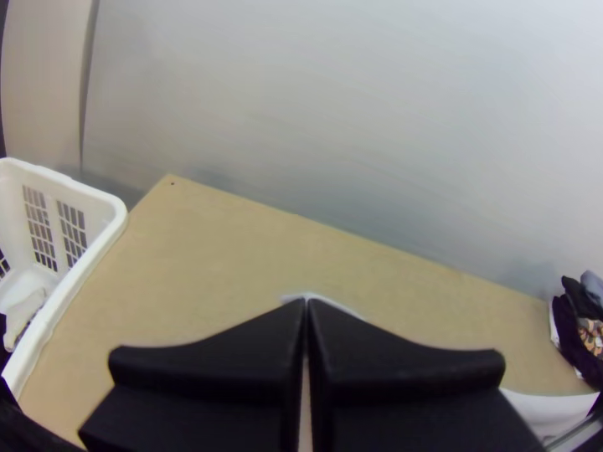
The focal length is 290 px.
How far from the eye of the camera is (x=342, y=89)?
1.631 feet

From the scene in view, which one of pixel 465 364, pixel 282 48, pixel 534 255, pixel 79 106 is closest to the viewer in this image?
pixel 465 364

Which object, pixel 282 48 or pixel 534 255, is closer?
pixel 282 48

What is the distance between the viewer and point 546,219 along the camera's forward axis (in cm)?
57.6

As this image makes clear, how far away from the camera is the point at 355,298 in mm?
397

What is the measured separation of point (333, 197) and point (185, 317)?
42.1cm

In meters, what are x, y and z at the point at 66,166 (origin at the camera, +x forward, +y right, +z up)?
(0.650, -0.714, 0.183)

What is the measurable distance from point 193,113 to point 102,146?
0.299 m

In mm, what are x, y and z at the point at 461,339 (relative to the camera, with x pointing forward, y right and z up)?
(390, 259, -183)

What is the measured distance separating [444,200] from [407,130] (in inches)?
7.41

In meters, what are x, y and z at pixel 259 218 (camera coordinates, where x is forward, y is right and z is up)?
(0.473, -0.070, 0.013)

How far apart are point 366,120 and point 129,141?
549 millimetres

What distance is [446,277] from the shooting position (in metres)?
0.512

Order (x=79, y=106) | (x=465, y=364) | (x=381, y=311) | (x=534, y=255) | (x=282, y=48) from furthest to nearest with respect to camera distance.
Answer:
(x=534, y=255)
(x=79, y=106)
(x=282, y=48)
(x=381, y=311)
(x=465, y=364)

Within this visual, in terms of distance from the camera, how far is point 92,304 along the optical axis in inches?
9.95

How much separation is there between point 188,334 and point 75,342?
12.9 centimetres

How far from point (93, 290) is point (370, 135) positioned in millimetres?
531

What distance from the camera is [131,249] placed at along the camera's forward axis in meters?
0.331

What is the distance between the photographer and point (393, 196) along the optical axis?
607mm

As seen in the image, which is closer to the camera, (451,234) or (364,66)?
(364,66)

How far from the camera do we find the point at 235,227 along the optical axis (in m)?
0.436

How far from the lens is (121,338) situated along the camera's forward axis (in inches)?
9.45

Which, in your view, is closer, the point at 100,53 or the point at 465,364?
the point at 465,364
